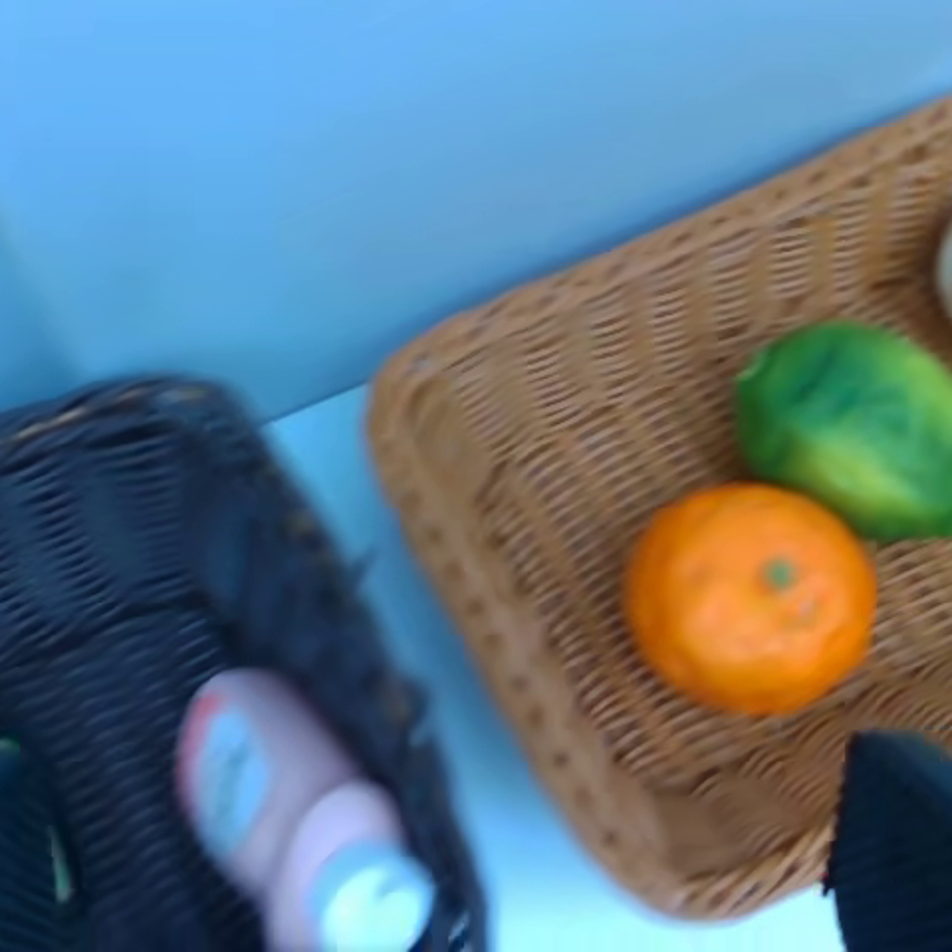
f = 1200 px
- the spray bottle seen at (x=292, y=814) lateral side: Left
- Gripper-view vertical move to the spray bottle seen at (x=292, y=814): Down
